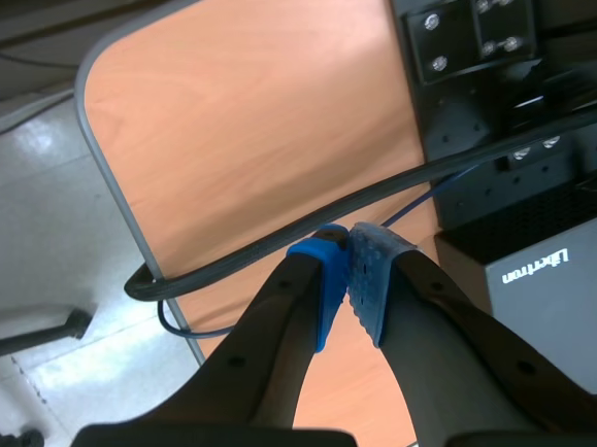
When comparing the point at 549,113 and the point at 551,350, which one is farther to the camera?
the point at 551,350

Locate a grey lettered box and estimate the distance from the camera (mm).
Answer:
(566, 290), 315 mm

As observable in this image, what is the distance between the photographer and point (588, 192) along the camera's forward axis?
0.340 meters

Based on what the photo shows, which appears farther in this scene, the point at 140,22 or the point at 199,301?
the point at 199,301

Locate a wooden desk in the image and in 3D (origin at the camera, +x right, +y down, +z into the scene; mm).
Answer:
(246, 126), at (-38, -73, 306)

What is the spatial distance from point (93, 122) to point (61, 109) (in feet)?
2.684

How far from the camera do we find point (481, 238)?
0.330m

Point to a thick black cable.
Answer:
(240, 260)

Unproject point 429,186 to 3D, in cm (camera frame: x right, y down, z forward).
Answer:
(11.4, -3.2, 35.1)

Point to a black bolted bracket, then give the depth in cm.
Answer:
[474, 32], 30.1 cm

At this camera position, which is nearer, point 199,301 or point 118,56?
point 118,56

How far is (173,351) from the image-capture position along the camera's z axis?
1201mm

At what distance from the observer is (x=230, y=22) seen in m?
0.283

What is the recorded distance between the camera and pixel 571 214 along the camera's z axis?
12.51 inches

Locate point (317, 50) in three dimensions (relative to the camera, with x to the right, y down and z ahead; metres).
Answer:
(0.014, -0.128, 0.300)

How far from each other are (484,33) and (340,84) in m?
0.113

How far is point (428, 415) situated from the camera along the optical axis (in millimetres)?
87

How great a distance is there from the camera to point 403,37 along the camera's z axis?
30.5 cm

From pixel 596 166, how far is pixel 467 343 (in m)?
0.397

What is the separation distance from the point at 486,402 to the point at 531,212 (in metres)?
0.327

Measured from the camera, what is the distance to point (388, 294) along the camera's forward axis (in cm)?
10.6
